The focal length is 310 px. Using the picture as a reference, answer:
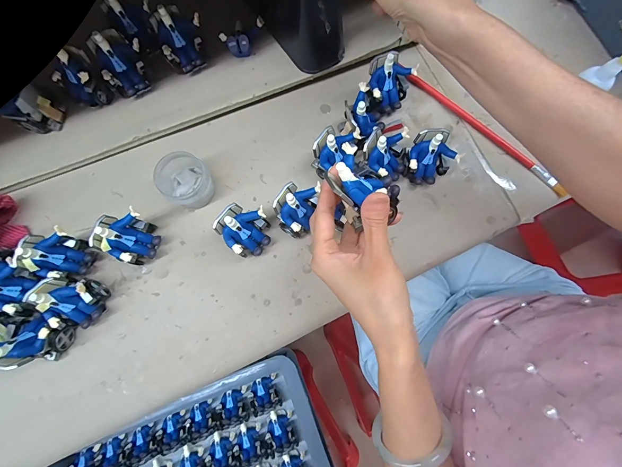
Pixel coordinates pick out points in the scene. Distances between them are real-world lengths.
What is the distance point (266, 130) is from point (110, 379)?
1.070 feet

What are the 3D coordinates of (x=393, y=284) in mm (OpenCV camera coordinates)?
(58, 36, 221)

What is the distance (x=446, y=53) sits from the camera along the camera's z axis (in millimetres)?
247

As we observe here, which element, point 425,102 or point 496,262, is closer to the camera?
point 425,102

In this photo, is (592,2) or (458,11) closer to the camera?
(458,11)

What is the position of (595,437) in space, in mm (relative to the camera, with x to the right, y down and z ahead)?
(159, 114, 173)

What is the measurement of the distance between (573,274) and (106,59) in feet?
3.973

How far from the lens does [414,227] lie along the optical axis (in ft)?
1.191

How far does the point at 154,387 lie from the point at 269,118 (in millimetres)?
331

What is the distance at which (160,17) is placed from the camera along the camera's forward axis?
1.090 feet

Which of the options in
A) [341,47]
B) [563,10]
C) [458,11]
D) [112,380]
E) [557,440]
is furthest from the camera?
[563,10]

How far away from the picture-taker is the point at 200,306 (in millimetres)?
342

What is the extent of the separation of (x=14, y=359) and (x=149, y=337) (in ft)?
0.364

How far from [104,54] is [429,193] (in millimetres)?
393

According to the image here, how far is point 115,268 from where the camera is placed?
1.156ft

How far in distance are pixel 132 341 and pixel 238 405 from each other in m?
0.248

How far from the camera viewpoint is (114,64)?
34.2cm

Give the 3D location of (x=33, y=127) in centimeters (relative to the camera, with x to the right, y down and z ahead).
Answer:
(-31.4, -12.0, 35.3)

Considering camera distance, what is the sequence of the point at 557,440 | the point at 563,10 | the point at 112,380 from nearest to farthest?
the point at 557,440
the point at 112,380
the point at 563,10

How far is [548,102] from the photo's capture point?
230mm

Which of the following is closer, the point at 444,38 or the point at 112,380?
the point at 444,38

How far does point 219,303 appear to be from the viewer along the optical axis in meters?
0.343

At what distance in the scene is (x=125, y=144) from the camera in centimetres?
36.5
